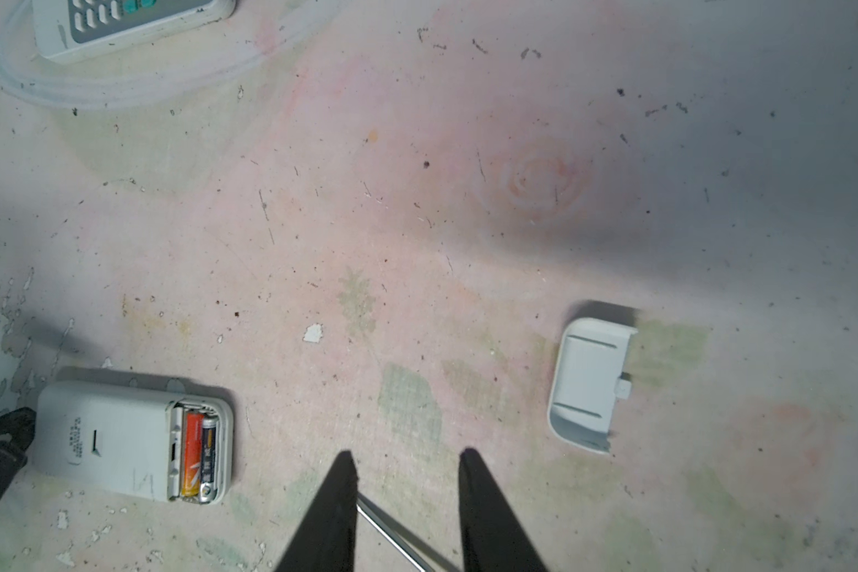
If this photo were placed immediately to the left of another photo, would the white battery cover at pixel [592, 386] be closer to the join than to this photo's outer edge?
A. no
B. yes
Answer:
B
From the point of view of a person staring straight into this camera, is the white battery cover at pixel [592, 386] toward their right or left?
A. right
B. left
Answer:
B
Which way does the white remote control at pixel [110, 437] travel if it's shoved inward, toward the photo's middle, left or right?
A. left
B. right
Answer:
B
